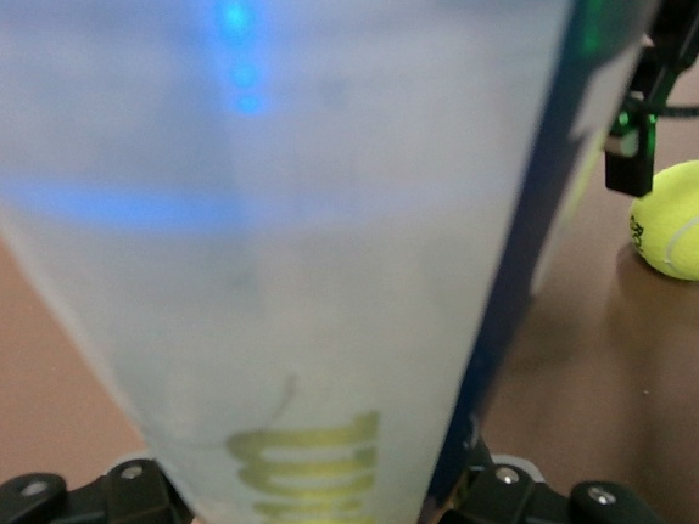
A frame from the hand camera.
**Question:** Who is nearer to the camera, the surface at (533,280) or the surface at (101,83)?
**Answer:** the surface at (101,83)

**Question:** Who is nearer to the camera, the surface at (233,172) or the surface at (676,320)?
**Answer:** the surface at (233,172)

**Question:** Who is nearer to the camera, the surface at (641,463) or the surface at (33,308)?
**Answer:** the surface at (641,463)

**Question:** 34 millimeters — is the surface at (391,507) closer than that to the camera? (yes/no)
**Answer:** no

